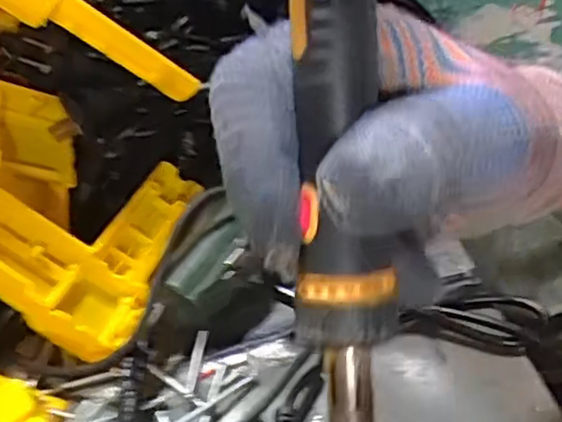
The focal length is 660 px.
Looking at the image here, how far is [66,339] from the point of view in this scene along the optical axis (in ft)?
1.178

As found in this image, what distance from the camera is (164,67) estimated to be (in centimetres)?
41.9

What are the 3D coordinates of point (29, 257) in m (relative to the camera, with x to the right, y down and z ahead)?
(-0.139, 0.027, 0.378)

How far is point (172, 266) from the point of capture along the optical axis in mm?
353

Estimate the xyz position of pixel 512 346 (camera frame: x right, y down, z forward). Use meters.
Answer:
(0.120, 0.070, 0.330)

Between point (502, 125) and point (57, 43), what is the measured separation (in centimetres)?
34.3

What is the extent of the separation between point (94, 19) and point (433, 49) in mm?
263

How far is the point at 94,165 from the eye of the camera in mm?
457

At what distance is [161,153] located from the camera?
1.574 feet

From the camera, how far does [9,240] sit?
0.377 m

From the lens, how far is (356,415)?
15.6 centimetres

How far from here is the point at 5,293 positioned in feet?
1.172

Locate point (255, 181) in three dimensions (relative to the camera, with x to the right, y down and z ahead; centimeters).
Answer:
(-0.5, -0.6, 15.2)

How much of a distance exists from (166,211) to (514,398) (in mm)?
250

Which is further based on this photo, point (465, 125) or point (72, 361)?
point (72, 361)

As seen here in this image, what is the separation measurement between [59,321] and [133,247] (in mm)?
77

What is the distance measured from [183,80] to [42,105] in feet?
0.304

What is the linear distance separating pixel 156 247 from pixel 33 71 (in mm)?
135

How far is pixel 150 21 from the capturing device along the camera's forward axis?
49.7 cm
